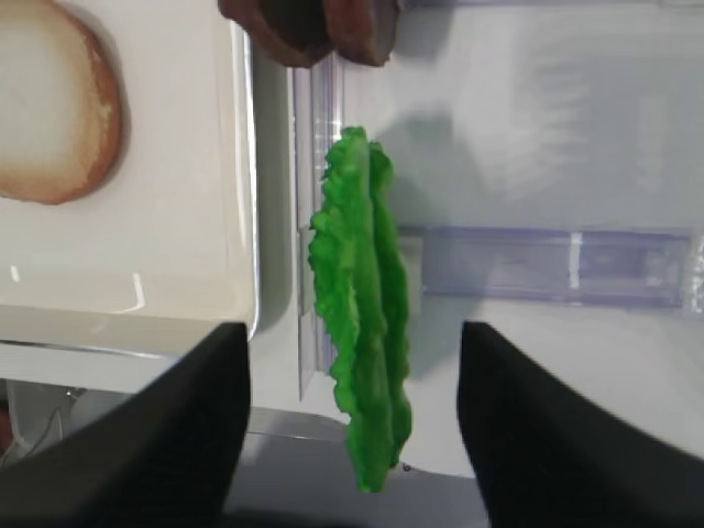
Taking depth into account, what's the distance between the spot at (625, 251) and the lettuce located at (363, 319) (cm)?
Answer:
~14cm
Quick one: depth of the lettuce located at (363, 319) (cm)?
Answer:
~16cm
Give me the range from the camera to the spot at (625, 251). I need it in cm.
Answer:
~24cm
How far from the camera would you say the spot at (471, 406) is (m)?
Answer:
~0.11m
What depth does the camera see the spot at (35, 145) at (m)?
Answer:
~0.26m
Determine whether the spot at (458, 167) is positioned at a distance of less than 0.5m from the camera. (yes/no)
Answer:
yes
